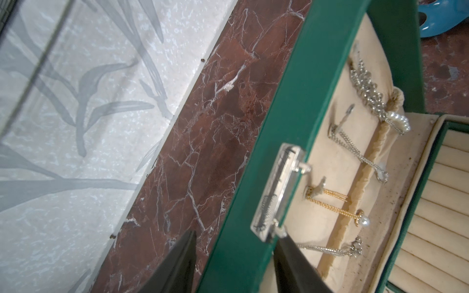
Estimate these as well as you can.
Q1. Left or right: which way must the jaws travel to line up with the lid near column 291, row 101?
A1. right

Q2. What's the vertical misalignment between the gripper heading and the lid near column 291, row 101, seen in the wrist cam, in inches?
A2. up by 2.8 inches

Q3. How far must the jaws travel forward to reach the level of the lid near column 291, row 101, in inches?
A3. 0.3 inches

